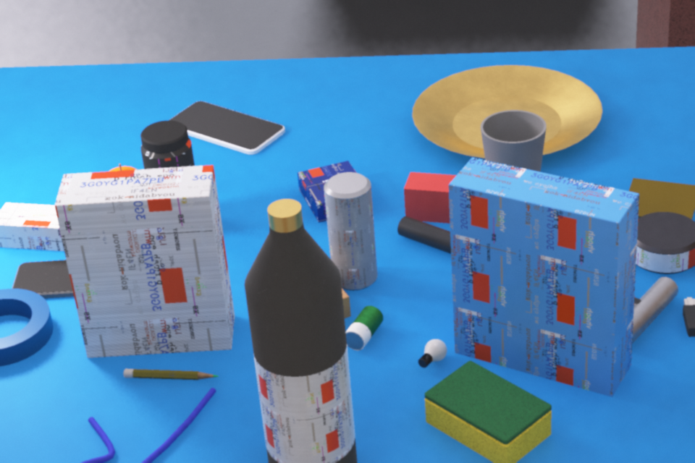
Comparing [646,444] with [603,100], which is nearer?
[646,444]

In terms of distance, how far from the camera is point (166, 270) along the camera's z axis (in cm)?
158.6

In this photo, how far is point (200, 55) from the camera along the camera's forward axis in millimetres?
3759

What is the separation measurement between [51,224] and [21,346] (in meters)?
0.22

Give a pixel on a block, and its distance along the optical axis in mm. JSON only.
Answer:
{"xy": [428, 197], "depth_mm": 1810}

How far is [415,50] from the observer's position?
3.70 meters

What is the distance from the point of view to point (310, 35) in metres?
3.81

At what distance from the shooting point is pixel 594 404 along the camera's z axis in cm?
153.1

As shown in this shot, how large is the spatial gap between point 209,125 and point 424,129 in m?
0.30

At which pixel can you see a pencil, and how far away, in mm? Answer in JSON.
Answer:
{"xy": [166, 374], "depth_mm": 1607}

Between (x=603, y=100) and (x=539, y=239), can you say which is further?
(x=603, y=100)

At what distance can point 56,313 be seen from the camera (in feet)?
5.67

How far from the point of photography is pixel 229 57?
3.74 meters

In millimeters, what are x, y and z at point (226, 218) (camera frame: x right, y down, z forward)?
(-153, -16, 1868)

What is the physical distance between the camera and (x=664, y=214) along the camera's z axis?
68.72 inches

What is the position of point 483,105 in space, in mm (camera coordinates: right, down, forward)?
(188, -173, 2050)

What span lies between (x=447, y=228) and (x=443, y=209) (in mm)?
24

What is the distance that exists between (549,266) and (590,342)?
94mm

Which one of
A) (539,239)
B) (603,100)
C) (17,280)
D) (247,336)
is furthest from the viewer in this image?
(603,100)
